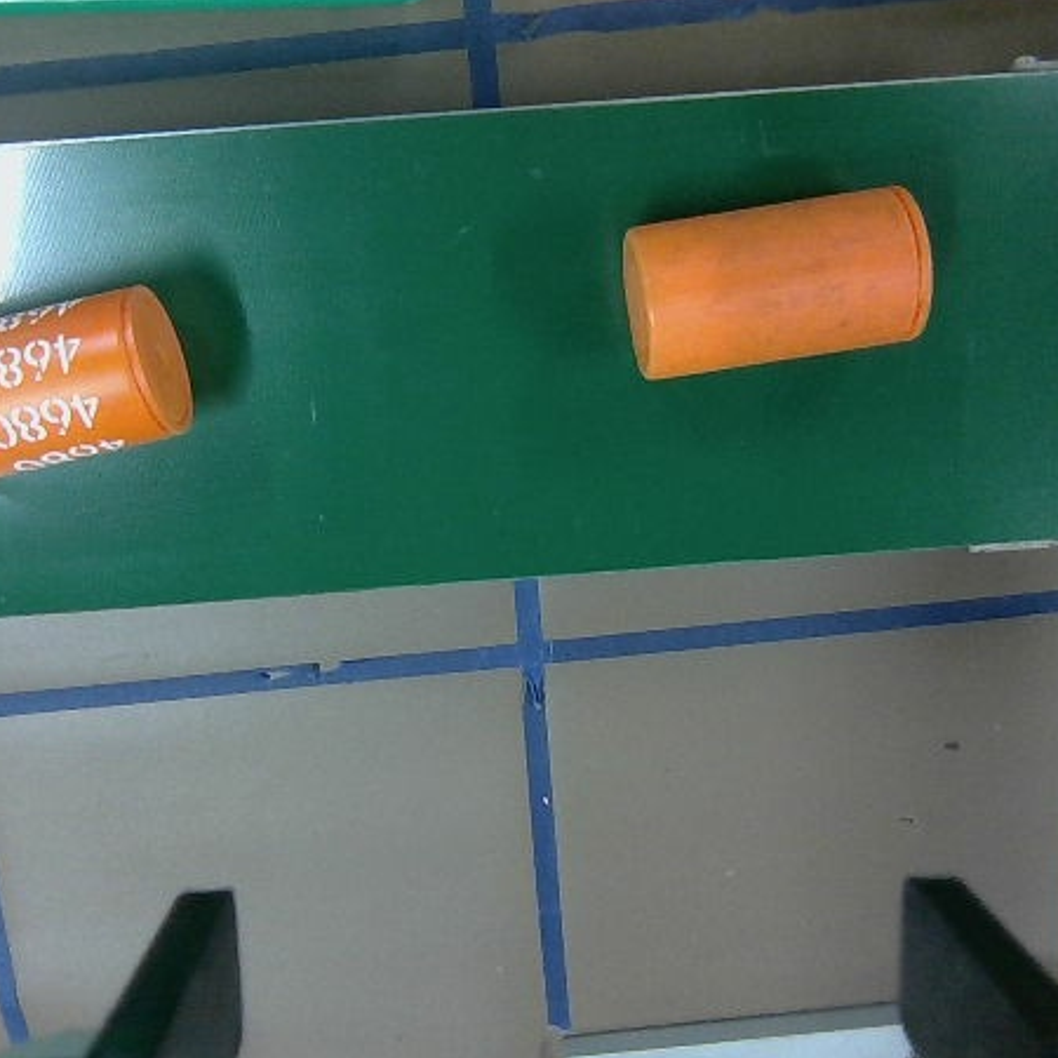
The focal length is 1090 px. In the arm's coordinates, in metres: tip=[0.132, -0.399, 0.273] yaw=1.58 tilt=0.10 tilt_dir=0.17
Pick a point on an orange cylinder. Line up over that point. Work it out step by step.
Orange cylinder: pixel (78, 379)
Where the gripper would land: (508, 561)
Error right in the image ~ -0.124 m
Error up in the image ~ 0.065 m
Image right, in the arm's axes = (cos(yaw), sin(yaw)) = (cos(1.58), sin(1.58)) = (-0.009, 1.000)
Image up, in the arm's axes = (-sin(yaw), cos(yaw)) = (-1.000, -0.009)
Move = error right * image right + error up * image up = -0.124 * (-0.009, 1.000) + 0.065 * (-1.000, -0.009) = (-0.064, -0.125) m
Target = tip + move = (0.132, -0.399) + (-0.064, -0.125) = (0.068, -0.524) m
Length of the move = sqrt((-0.064)**2 + (-0.125)**2) = 0.140 m
Lined up before moving (within 0.02 m)? 0.140 >= 0.02, so no
